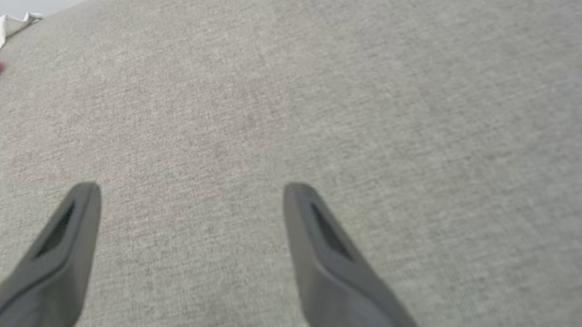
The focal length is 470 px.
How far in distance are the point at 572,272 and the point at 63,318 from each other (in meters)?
0.138

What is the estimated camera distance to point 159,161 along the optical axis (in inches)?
7.88

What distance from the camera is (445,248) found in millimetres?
157

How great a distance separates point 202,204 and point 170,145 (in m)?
0.040

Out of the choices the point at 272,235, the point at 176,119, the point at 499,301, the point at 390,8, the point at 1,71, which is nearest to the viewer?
the point at 499,301

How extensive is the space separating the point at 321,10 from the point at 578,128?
13.1 centimetres

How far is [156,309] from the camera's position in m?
0.156

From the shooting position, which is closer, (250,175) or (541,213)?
(541,213)

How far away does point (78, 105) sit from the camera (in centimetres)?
24.6

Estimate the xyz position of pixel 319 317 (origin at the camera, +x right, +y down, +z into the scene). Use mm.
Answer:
(5, 28, 88)

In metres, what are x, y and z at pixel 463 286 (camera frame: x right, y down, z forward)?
(0.049, 0.036, 0.150)

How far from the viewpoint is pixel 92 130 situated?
0.226 metres

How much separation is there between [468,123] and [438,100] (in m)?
0.016

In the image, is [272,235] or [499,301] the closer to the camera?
[499,301]

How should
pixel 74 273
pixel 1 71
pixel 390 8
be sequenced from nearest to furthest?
pixel 74 273
pixel 390 8
pixel 1 71

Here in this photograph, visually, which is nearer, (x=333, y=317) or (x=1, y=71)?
(x=333, y=317)

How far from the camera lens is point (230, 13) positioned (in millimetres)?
278

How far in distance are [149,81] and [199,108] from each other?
4.6 centimetres

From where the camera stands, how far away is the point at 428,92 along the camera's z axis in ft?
0.660

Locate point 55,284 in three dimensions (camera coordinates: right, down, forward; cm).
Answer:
(-4.0, 2.1, 7.4)

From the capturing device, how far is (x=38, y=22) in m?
0.398

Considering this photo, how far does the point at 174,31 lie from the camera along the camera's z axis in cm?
28.0

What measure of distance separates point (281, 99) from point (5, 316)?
0.532ft
